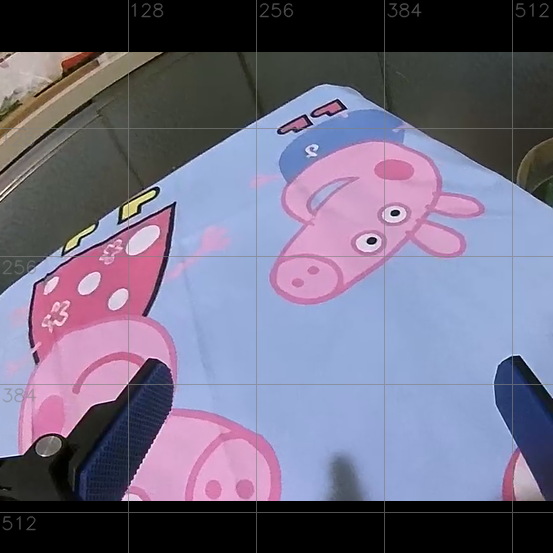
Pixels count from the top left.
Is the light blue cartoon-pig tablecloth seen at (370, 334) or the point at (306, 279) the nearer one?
the light blue cartoon-pig tablecloth seen at (370, 334)

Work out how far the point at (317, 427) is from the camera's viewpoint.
209 millimetres

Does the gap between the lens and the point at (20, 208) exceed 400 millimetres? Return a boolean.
true

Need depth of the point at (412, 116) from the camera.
674 millimetres

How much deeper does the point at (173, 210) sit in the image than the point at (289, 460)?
194 millimetres

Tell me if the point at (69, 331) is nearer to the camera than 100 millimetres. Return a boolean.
false

